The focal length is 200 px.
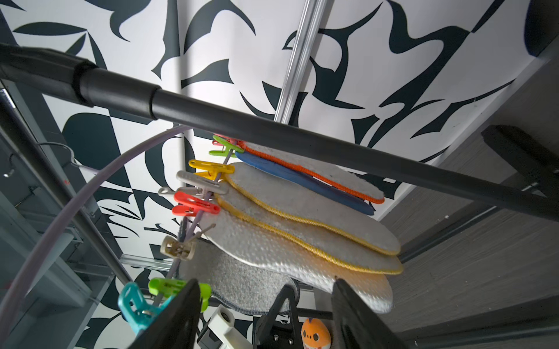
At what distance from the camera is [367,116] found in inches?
17.66

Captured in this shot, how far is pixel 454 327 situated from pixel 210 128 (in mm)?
553

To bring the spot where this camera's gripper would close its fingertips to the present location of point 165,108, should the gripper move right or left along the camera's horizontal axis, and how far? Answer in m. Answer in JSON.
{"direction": "left", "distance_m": 0.082}

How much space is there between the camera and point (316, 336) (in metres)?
0.735

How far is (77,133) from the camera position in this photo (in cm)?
49.1

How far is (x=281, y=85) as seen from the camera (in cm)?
40.9

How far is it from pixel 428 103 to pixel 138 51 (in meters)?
0.599

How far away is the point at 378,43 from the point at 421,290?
51.1 centimetres

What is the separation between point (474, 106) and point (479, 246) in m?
0.268

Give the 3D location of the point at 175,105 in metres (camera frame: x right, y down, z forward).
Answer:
(-0.074, -0.052, 0.153)

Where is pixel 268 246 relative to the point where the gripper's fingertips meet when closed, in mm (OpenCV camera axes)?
(-1, 14, 98)

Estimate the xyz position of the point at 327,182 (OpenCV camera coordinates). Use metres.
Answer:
(0.069, 0.007, 0.235)

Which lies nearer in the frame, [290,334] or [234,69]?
[290,334]

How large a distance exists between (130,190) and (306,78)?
0.605 m

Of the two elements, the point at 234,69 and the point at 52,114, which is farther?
the point at 52,114

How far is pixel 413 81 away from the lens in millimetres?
395

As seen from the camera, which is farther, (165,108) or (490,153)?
(490,153)

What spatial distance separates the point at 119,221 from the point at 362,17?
3.013ft

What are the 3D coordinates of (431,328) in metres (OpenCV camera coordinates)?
(0.348, 0.304, 0.417)

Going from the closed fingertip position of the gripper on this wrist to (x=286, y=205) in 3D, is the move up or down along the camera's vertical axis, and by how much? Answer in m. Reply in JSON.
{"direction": "up", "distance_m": 0.021}

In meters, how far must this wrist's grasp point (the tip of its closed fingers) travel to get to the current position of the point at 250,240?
0.099

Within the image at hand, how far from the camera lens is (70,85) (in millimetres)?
138

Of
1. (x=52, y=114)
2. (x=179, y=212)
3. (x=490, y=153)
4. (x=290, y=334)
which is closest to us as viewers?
(x=179, y=212)

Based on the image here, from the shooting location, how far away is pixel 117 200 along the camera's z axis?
2.139ft

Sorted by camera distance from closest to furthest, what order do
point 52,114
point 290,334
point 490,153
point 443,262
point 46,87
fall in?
1. point 46,87
2. point 290,334
3. point 490,153
4. point 443,262
5. point 52,114

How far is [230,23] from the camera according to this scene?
344mm

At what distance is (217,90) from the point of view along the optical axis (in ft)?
1.371
